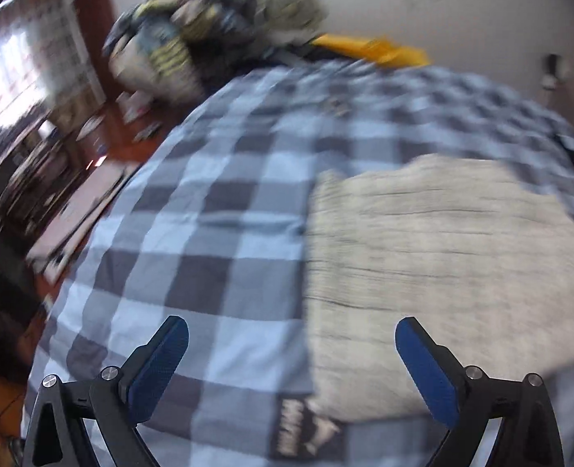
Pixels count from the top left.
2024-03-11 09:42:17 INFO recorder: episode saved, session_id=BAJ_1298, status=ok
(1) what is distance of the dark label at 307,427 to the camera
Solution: 18.3 centimeters
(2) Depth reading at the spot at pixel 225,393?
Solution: 21.2 centimeters
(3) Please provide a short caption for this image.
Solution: Gripper above beige fabric on checked cloth
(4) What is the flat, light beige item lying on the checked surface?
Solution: It appears to be a piece of cloth or a garment.
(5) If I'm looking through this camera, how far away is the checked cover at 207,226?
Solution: 34.5 centimeters
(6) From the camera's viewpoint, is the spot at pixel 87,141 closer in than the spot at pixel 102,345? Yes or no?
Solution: no
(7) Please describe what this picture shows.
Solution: A light beige cloth item lies on a blue and white checked surface, with dark gripper parts in the foreground and blurred clutter behind.
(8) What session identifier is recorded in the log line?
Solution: BAJ_1298
